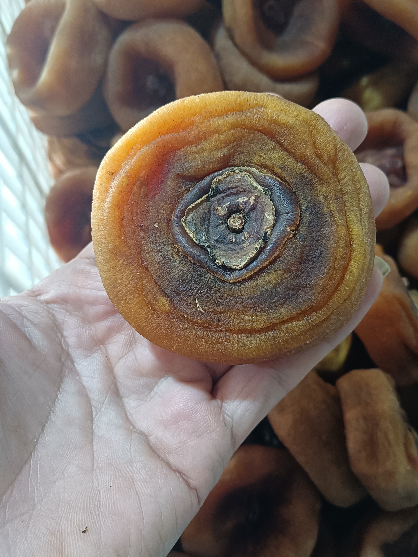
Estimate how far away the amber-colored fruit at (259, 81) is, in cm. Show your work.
Edge pixels: (213, 47), (312, 100)
Physical size ≈ 7.4 cm
Apparent size = sqrt((312 - 213)^2 + (100 - 47)^2) = 112 px
Focal length ≈ 490 px
Distance from the camera = focal length * physical size / apparent size = 490 * 7.4 / 112 = 32.4 cm
